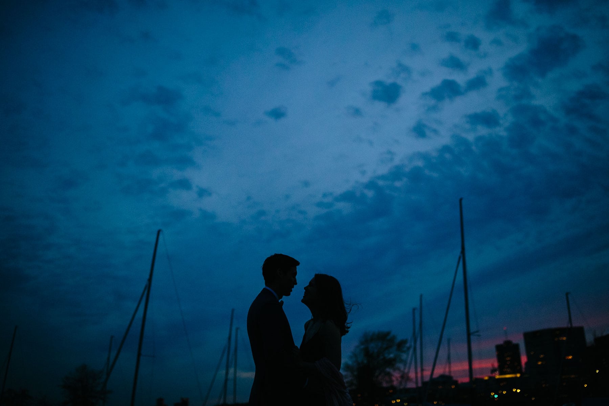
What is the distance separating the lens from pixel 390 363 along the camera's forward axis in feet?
178

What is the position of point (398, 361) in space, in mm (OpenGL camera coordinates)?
(12372, -21008, -54188)

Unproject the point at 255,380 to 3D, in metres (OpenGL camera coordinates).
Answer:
(-0.41, -1.50, -3.45)

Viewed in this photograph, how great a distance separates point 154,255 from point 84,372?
30.2 metres

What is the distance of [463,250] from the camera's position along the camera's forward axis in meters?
30.0

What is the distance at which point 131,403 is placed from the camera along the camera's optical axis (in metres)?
24.5

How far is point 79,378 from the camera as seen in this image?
160 ft

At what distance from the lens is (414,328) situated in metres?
55.4

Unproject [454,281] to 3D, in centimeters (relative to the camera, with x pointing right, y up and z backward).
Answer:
(1113, -582, -3045)

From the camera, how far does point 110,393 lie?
50.6 metres

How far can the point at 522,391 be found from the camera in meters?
37.9

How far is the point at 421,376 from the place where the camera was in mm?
51719

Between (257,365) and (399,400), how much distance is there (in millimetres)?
49693

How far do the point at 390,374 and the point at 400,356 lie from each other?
277 cm

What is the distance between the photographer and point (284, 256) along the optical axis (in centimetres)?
391
